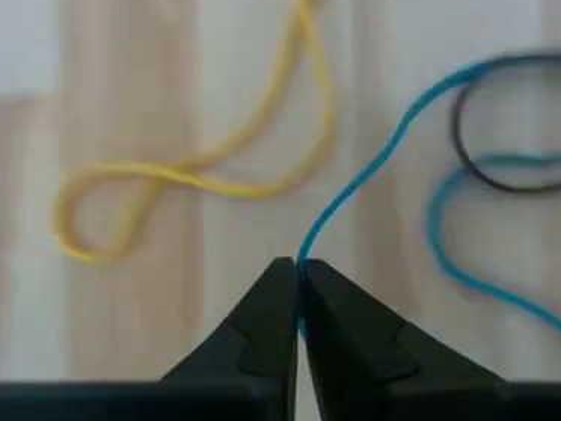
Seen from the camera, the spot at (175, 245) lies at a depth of 6 in.
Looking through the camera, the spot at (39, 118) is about 6 in away.
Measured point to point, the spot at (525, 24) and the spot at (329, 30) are 2 in apart.
